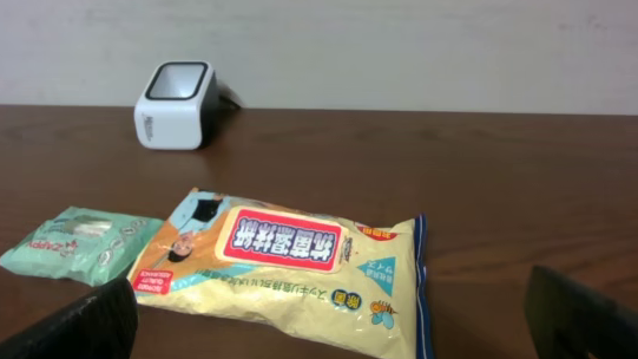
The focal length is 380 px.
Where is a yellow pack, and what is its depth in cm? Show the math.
Location: (247, 259)
Edges: (161, 228), (424, 295)
Size in the image = √((424 − 161)² + (295 − 228)²) = 271 px
True size ≈ 19.9 cm
Depth = focal length × true size ÷ size in the image = 380 × 19.9 ÷ 271 = 27.9 cm
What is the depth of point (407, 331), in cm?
23.2
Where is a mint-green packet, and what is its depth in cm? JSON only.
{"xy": [84, 246], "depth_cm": 30.5}
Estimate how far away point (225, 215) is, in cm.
29.8
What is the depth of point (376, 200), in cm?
39.8
